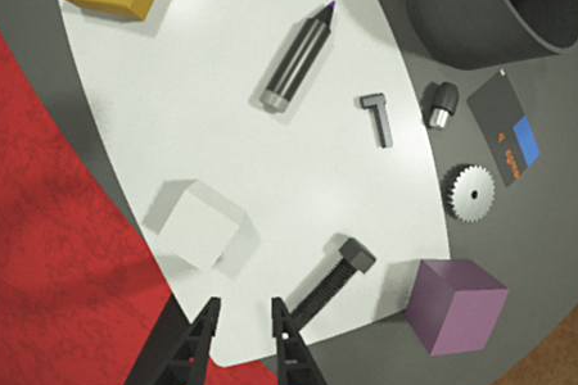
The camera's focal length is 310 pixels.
Measured against the claw, the cube at pixel 454,306 lies right.
From the hand camera's perspective, the plug at pixel 443,104 is offset from the gripper centerline by 108 millimetres up.
Measured left/right from the fingertips, the plug at pixel 443,104 sits 130 millimetres to the right.
The lateral correction needed for the block at pixel 201,226 is to the left.
The axial distance from the jaws to the bolt at pixel 334,280 is 43 millimetres.
To center on the gear at pixel 463,195, the arm must translate right.
The left/right gap between the gripper fingers and the hex key at pixel 380,117 measures 85 millimetres to the right.
To line the gripper up with the marker at pixel 298,59, it should move 30 millimetres to the right and 127 millimetres up.
